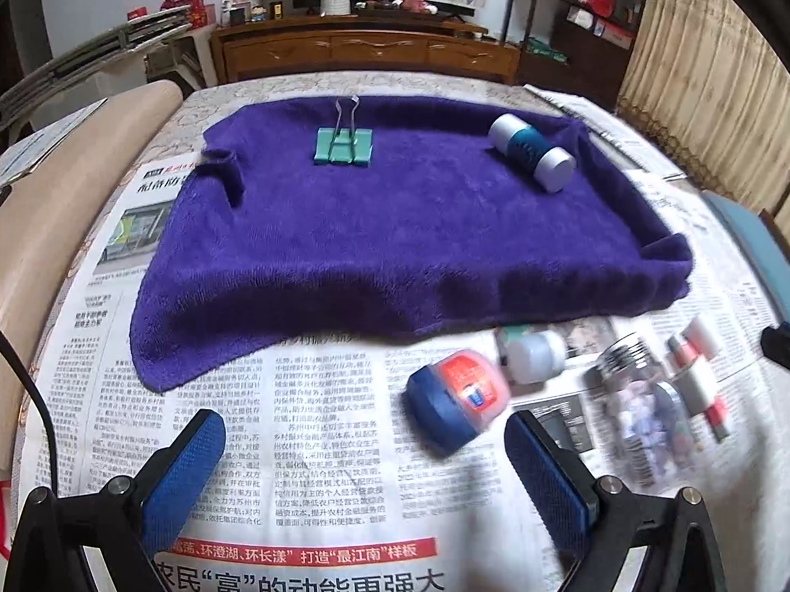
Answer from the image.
Question: width check, the blue-and-orange jar @ column 456, row 402 vs 2 cm: is it wider
Write 1 for yes and 0 for no.
Answer: 1

Question: I'd like to know the distance between the green binder clip @ column 344, row 147 and the blue-and-orange jar @ column 456, row 402.
Answer: 20.0 cm.

Question: Figure out whether the green binder clip @ column 344, row 147 or the purple towel @ column 399, row 232 is nearer the camera.
Answer: The purple towel.

